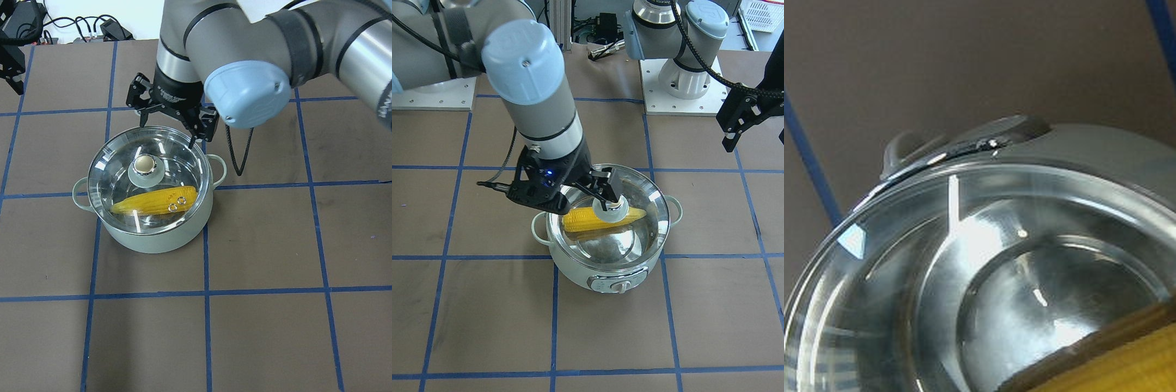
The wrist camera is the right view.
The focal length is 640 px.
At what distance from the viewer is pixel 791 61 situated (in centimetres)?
43.4

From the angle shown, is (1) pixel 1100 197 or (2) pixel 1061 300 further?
(2) pixel 1061 300

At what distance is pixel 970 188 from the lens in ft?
0.901

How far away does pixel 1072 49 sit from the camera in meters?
0.370

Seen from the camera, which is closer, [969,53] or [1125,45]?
[1125,45]

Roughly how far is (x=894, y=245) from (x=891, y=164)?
0.127 feet

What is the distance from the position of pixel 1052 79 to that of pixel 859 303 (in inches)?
6.60

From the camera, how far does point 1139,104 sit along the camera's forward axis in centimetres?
36.2

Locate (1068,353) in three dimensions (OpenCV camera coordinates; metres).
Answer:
(0.049, 0.087, 0.347)

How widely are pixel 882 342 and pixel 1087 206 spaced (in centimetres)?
14.8

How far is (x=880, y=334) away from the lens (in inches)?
13.33

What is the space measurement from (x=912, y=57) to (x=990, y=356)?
0.187 meters

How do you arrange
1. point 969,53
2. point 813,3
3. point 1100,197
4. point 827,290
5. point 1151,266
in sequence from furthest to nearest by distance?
1. point 813,3
2. point 969,53
3. point 1151,266
4. point 827,290
5. point 1100,197

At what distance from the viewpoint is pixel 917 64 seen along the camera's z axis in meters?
0.404

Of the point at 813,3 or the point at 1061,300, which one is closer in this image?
the point at 1061,300

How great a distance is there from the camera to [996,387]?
0.378 metres

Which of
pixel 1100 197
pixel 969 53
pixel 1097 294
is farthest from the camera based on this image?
pixel 969 53

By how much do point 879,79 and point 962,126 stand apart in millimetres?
61

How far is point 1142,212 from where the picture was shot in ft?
0.791

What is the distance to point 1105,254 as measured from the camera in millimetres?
339

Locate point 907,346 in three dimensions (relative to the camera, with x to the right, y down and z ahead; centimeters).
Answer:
(-4.0, 8.4, 35.9)

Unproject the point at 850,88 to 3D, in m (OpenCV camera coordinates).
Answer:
(-0.080, -0.068, 0.423)

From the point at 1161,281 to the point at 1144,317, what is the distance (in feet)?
0.072
